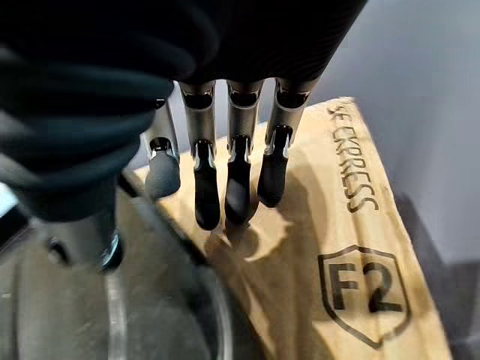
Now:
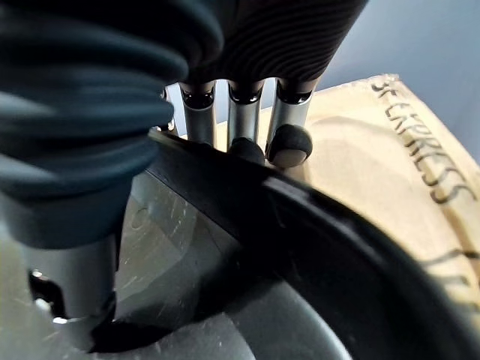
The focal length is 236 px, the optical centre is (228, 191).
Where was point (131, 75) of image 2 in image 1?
on the gripper
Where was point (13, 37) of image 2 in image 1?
on the gripper
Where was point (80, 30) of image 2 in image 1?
on the gripper
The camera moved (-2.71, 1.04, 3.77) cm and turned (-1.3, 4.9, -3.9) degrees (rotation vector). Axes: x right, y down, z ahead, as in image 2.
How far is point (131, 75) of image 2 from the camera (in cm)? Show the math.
Match in image 1: it moves with the camera, so can't triangulate
Depth ≈ 5.2 cm
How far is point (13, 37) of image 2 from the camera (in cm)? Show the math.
Match in image 1: it moves with the camera, so can't triangulate
Depth ≈ 3.9 cm
